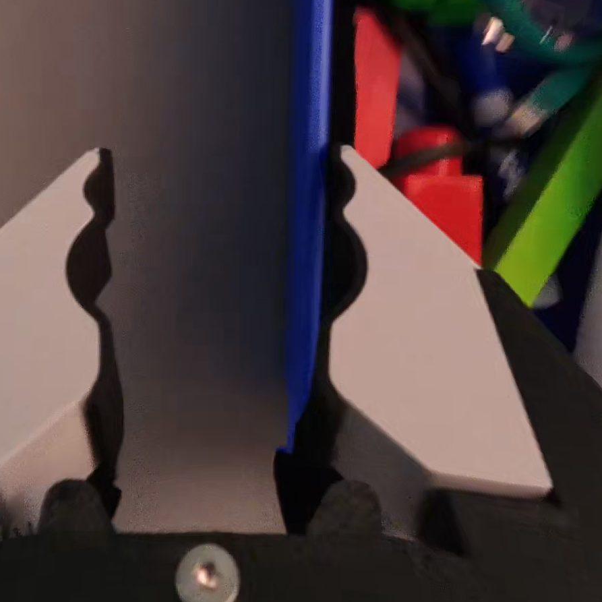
Input: distance from camera to the surface at [212, 13]?
Output: ~219 mm
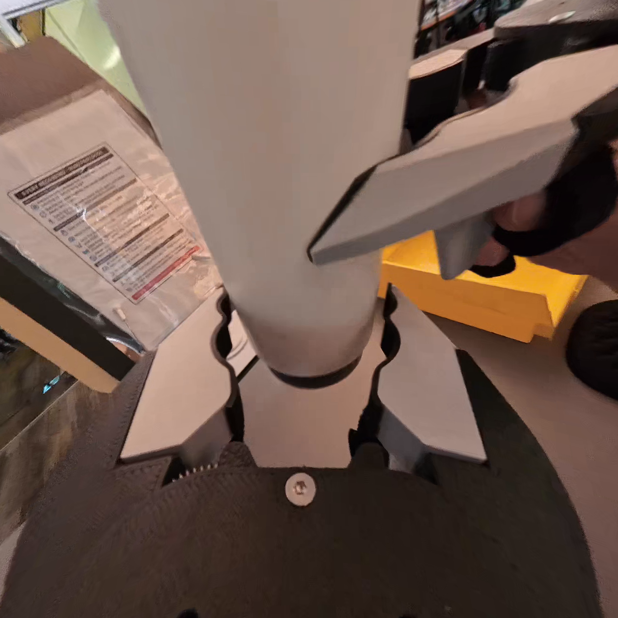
Input: distance from camera to the surface at [217, 377]?
Output: ~79 mm
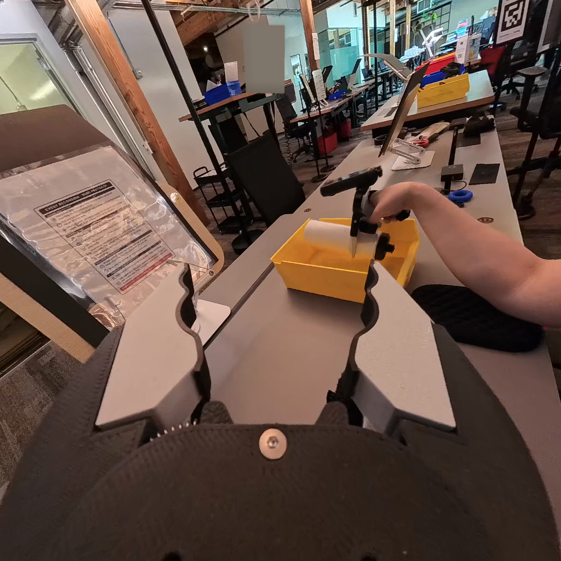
Input: distance from camera to the surface at [463, 345]?
Output: ~396 mm
